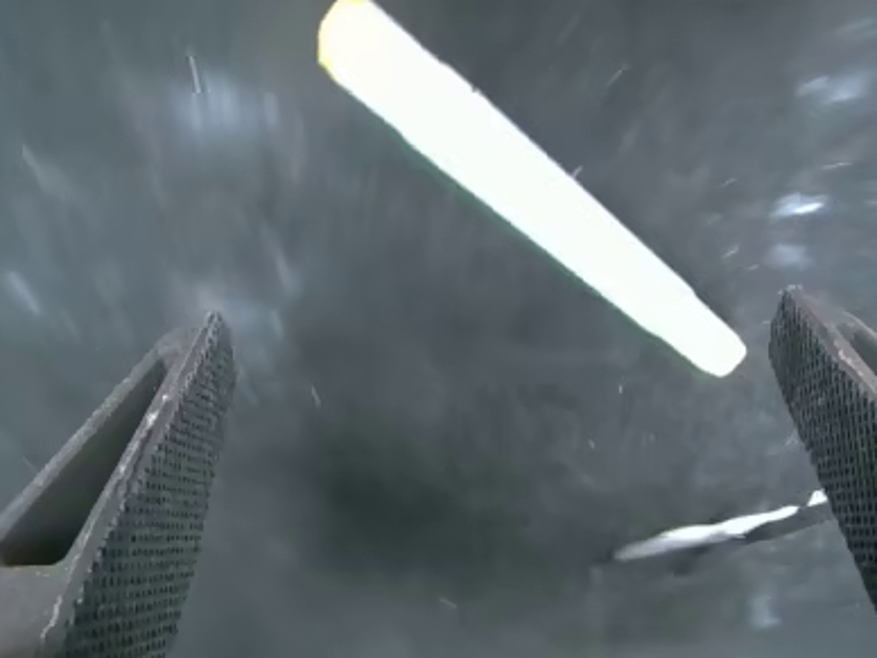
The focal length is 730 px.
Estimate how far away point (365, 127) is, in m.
0.19
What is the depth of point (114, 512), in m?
0.08
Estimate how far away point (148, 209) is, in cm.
18.3
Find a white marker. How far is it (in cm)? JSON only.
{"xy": [407, 87], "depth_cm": 17.5}
